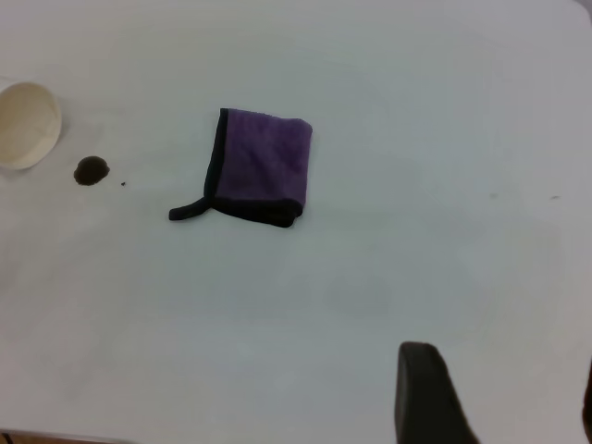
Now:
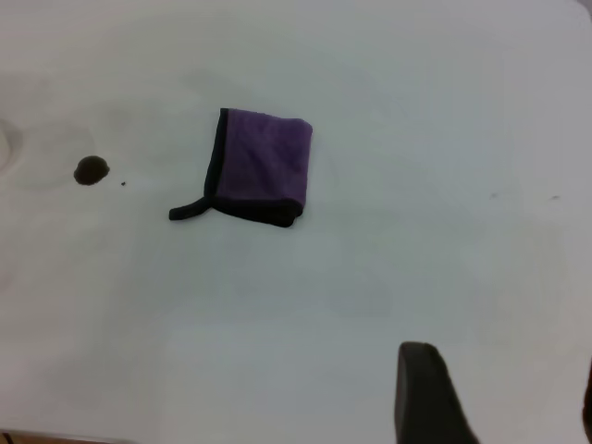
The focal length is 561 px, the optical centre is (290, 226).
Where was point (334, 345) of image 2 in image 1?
[334, 345]
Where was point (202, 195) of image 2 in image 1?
[201, 195]
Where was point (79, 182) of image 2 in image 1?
[79, 183]
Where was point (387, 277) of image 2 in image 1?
[386, 277]
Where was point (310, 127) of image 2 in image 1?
[310, 127]
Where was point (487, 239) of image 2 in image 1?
[486, 239]
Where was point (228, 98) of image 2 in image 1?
[227, 98]
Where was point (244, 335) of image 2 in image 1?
[244, 335]
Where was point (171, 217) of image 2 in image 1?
[171, 218]
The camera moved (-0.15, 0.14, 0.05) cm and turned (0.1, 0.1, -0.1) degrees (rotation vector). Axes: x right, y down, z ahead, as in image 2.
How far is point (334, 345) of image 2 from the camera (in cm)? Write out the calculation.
Same point in image 1: (334, 345)
Lens distortion: small
With the camera's turn undone = (334, 345) rotated by (-0.1, -0.1, 0.1) degrees = (333, 346)
Parallax in x = 333 - 334 = -1 px, too small to triangulate
Estimated depth ≈ 48.8 cm
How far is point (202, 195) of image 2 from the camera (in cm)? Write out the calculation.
Same point in image 1: (201, 195)
Lens distortion: small
With the camera's turn undone = (201, 195) rotated by (-0.1, -0.1, 0.1) degrees = (200, 196)
Parallax in x = 200 - 202 = -2 px, too small to triangulate
Estimated depth ≈ 56.5 cm
